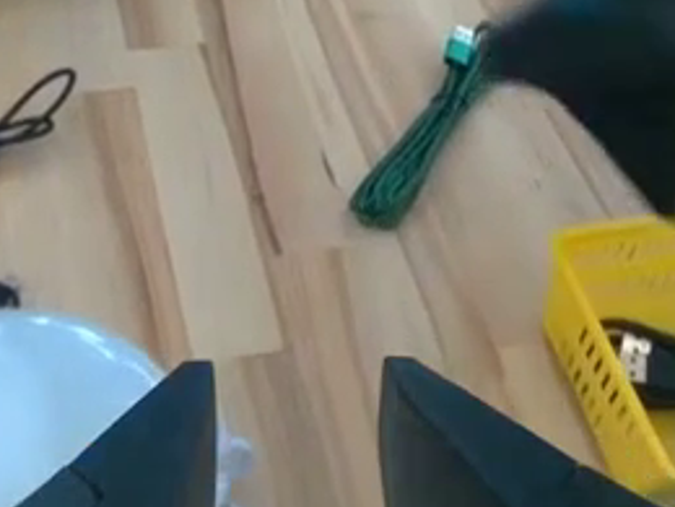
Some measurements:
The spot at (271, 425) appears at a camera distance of 0.360 metres.
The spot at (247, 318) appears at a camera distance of 0.388 metres.
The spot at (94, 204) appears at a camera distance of 0.411 metres.
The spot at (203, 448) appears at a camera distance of 0.080 metres.
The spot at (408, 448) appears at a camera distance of 0.095 metres.
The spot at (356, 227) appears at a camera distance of 0.429 metres.
